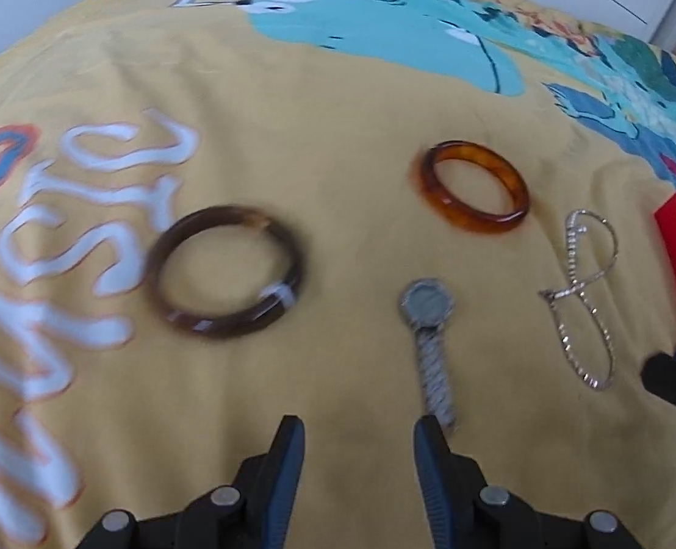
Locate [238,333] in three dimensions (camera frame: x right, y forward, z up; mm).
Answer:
(-42, 153, -24)

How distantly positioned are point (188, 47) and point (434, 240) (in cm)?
29.9

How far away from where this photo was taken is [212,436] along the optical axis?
0.412 ft

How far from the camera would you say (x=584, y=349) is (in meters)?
0.172

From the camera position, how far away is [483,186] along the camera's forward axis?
0.753ft

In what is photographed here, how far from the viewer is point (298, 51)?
0.986ft

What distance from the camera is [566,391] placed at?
15.7 cm

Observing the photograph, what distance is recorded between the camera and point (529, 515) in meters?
0.060

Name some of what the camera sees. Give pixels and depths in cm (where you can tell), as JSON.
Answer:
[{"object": "dark brown bangle", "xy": [230, 277]}, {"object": "amber bangle", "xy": [475, 194]}, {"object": "yellow bedspread", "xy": [352, 100], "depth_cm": 25.9}, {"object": "white lettering", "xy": [121, 269], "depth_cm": 15.8}]

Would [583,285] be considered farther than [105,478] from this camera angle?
Yes

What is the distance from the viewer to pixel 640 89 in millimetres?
574

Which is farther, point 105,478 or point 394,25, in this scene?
point 394,25

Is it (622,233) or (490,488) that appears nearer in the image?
(490,488)

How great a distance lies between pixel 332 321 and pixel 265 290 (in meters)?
0.033

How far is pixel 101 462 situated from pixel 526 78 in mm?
508

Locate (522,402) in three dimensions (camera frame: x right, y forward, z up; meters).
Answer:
(0.086, 0.152, -0.058)

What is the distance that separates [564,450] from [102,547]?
18.4cm

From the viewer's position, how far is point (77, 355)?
12.8 centimetres
